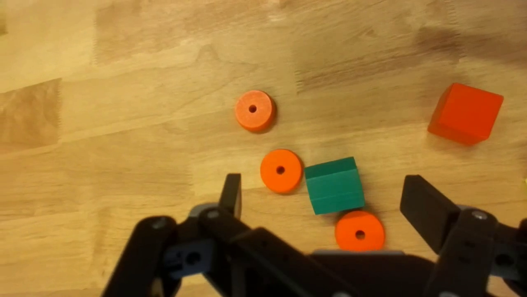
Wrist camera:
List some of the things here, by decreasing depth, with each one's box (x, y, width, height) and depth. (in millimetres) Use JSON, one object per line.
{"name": "orange wooden disc", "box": [235, 90, 40, 42], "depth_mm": 275}
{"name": "orange wooden disc", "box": [260, 149, 43, 44], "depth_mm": 261}
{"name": "orange wooden disc", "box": [335, 210, 50, 41], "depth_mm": 238}
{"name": "green hexagonal block", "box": [305, 157, 60, 57], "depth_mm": 216}
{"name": "red cube", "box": [428, 83, 76, 62], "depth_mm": 208}

